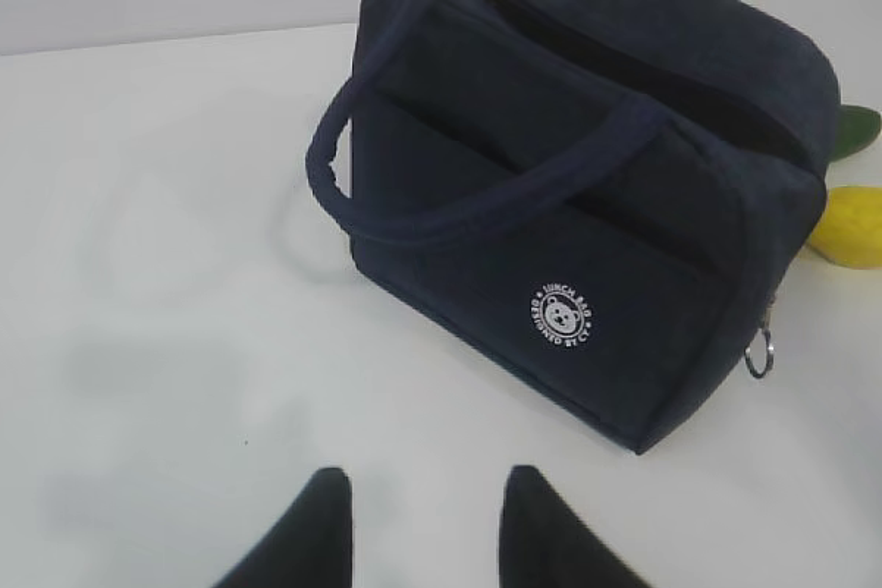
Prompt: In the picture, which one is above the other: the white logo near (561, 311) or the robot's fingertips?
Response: the white logo near (561, 311)

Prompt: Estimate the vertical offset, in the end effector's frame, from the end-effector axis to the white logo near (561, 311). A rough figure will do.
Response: 5 cm down

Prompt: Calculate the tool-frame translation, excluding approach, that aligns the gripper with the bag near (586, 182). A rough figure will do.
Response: 7 cm to the right, then 2 cm up

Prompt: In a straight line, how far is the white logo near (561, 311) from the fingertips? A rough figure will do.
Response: 28 cm

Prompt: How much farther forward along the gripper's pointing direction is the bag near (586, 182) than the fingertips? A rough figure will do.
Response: 21 cm

